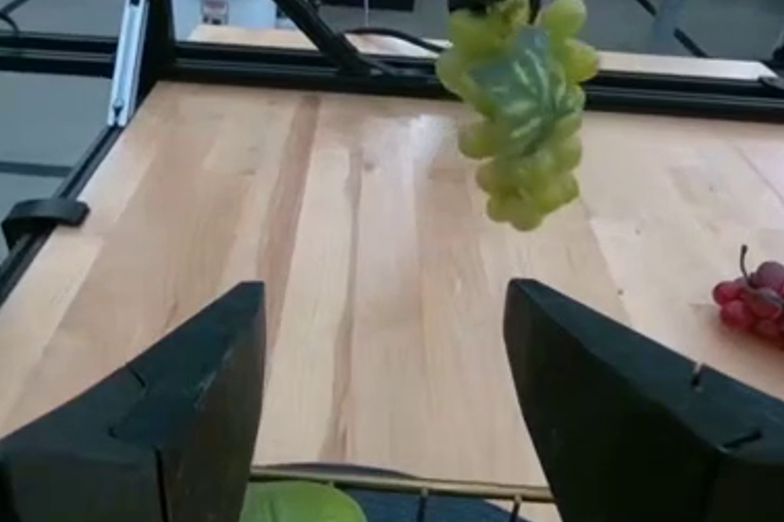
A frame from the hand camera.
### How far is the green bumpy fruit at (304,520) from the end of the gripper fingers?
~96 millimetres

